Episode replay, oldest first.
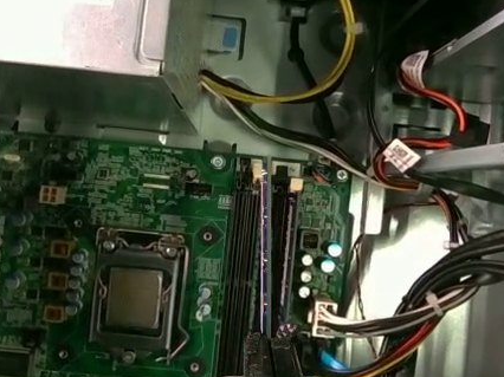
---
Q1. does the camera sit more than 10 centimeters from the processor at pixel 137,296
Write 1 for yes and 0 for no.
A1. 1

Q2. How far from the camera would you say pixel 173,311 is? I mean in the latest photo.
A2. About 26.6 centimeters from the camera.

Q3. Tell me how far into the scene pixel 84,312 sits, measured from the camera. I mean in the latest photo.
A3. 26.8 centimeters from the camera.

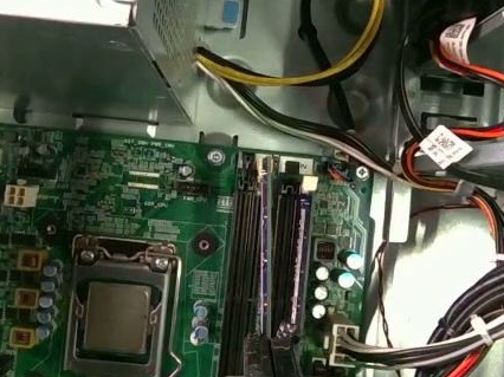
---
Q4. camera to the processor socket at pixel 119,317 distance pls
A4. About 22.2 centimeters.

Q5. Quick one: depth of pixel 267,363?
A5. Around 12.6 centimeters.

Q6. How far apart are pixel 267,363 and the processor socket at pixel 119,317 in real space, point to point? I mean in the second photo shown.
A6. Straight line: 11.8 centimeters.

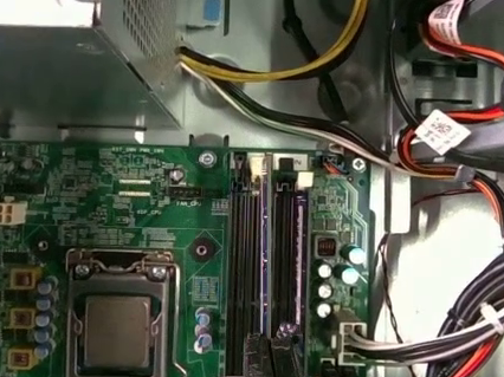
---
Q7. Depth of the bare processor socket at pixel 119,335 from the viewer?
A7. Roughly 21.6 centimeters.

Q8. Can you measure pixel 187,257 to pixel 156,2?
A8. About 12.1 centimeters, straight-line.

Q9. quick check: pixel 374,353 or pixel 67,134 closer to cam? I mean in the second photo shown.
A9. Pixel 374,353, by the look of it.

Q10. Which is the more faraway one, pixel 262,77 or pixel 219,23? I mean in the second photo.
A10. Farther: pixel 219,23

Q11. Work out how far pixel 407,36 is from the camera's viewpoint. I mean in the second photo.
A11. I'd estimate 23.1 centimeters.

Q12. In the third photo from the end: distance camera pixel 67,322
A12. The camera is 26.8 centimeters from pixel 67,322.

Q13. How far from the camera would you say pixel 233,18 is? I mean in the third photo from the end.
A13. Roughly 28.5 centimeters from the viewpoint.

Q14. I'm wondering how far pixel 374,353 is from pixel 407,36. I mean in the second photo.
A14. Around 15.0 centimeters, point to point.

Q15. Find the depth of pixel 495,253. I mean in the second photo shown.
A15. Its depth is about 20.0 centimeters.

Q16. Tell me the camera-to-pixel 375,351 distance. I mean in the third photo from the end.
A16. It's about 27.6 centimeters away.

